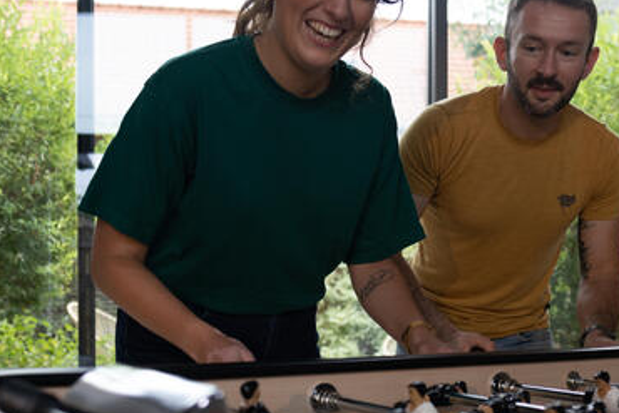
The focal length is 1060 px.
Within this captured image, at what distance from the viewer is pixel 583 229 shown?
273 centimetres

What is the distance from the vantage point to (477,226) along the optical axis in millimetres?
2544

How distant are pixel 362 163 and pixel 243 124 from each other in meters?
0.25

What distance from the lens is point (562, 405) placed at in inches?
61.7

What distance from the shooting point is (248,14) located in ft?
6.63

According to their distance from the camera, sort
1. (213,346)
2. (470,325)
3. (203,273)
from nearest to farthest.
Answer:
(213,346) < (203,273) < (470,325)

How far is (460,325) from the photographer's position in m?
2.57

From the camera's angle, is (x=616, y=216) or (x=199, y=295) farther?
(x=616, y=216)

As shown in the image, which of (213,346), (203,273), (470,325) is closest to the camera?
(213,346)

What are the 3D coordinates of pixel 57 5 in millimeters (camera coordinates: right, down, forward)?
(-797, -638, 3412)

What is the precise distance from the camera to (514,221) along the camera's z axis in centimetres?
254

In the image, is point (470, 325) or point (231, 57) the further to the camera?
point (470, 325)

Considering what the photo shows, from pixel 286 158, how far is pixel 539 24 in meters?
0.89

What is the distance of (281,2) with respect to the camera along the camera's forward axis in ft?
6.08

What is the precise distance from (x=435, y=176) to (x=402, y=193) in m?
0.51

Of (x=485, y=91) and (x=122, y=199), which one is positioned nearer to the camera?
(x=122, y=199)

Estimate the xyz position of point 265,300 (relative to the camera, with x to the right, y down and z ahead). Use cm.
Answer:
(-8, 17, 191)

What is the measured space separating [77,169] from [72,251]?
26cm

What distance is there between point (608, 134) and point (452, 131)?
0.45 m

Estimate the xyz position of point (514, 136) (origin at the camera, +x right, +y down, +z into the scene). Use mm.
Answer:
(509, -175, 2605)

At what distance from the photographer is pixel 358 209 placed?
6.57 feet

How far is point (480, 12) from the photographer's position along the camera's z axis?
3.61 metres

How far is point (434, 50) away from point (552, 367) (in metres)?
1.92
